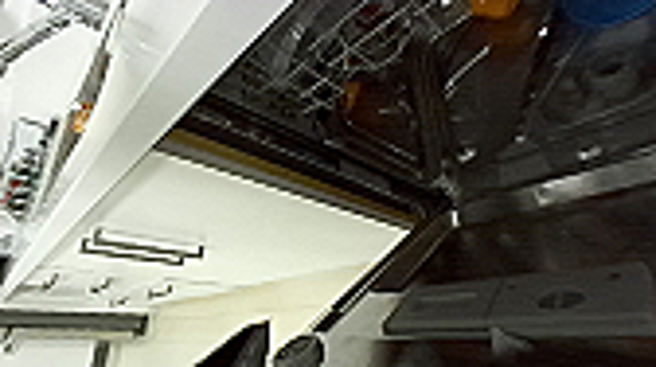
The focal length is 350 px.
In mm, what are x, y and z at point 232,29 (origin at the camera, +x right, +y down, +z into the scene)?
(-61, -99, 226)

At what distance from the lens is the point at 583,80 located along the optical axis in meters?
0.66

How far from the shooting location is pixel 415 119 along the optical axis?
813 mm

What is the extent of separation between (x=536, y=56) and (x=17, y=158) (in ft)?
5.60

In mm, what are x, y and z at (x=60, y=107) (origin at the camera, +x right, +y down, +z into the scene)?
(-967, -276, 1277)

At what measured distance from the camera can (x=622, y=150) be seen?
1.946ft

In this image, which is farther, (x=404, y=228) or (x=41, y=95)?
(x=41, y=95)

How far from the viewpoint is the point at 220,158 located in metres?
0.48

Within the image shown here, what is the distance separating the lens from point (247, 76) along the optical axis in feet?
1.62

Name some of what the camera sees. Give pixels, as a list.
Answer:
- blue bowl (607, 9)

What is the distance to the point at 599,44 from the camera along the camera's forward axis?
0.65m

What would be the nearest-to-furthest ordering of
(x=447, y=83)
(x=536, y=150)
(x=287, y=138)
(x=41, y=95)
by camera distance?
1. (x=287, y=138)
2. (x=536, y=150)
3. (x=447, y=83)
4. (x=41, y=95)

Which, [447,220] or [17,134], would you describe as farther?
[17,134]

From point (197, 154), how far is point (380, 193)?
36.6 cm

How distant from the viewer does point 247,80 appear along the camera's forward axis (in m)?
0.49

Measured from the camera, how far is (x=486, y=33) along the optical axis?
812 millimetres

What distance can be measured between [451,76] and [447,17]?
151mm

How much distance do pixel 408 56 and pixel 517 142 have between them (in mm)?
313
